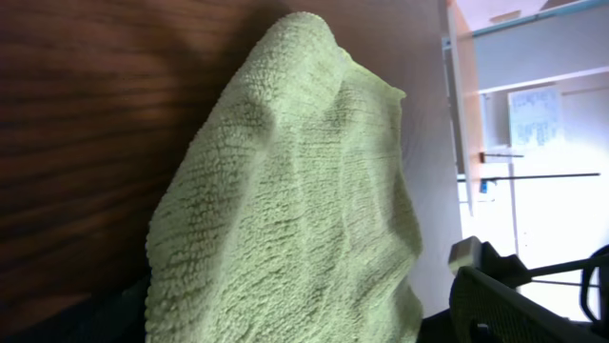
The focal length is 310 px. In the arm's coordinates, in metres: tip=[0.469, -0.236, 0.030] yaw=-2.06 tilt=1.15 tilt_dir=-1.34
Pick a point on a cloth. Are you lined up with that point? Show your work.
Cloth: at (284, 243)
Spot straight below the gripper: (215, 272)
Gap right in the picture: about 0.039 m
Gap up in the picture: about 0.009 m
Picture right, in the arm's axes = (cos(yaw), sin(yaw)) = (cos(-2.06), sin(-2.06)) = (-0.470, -0.883)
Picture up, in the arm's axes = (-sin(yaw), cos(yaw)) = (0.883, -0.470)
Move = gap right * picture right + gap up * picture up = 0.039 * (-0.470, -0.883) + 0.009 * (0.883, -0.470) = (-0.010, -0.039) m
Goal = tip + move = (0.469, -0.236) + (-0.010, -0.039) = (0.459, -0.275) m
Length of the move = sqrt((-0.010)^2 + (-0.039)^2) = 0.040 m
Lined up (within 0.02 m)? 0.040 >= 0.02, so no
